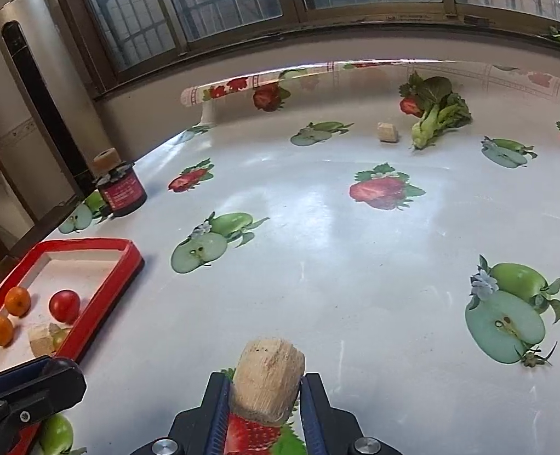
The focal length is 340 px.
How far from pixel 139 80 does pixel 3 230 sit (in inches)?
49.07

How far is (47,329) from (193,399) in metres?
0.159

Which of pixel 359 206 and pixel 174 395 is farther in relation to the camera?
pixel 359 206

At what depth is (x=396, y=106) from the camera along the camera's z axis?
0.495 m

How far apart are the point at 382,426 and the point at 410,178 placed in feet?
0.827

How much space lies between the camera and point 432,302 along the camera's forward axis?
0.206 meters

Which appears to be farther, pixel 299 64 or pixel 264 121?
pixel 299 64

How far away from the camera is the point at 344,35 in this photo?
1.129 m

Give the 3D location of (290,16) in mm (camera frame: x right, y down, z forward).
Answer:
(55, -922, 1255)

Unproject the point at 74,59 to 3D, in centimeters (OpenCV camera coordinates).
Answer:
(-121.4, -111.8, 162.2)

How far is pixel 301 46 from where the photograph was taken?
1.230 metres

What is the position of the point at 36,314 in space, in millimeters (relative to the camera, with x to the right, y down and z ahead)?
(-273, 84, 297)

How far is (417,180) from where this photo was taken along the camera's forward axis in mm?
327

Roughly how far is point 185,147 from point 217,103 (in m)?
0.124

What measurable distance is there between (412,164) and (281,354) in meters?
0.307

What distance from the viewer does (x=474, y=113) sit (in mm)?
433

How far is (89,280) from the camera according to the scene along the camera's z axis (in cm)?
31.8

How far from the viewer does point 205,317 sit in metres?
0.242

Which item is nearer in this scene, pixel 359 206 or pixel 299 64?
pixel 359 206

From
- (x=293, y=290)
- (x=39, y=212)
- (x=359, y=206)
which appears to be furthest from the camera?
(x=39, y=212)

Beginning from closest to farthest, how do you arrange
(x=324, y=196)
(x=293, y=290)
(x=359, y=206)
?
1. (x=293, y=290)
2. (x=359, y=206)
3. (x=324, y=196)

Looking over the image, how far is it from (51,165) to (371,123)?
2.163 meters

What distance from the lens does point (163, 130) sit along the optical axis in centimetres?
184.9
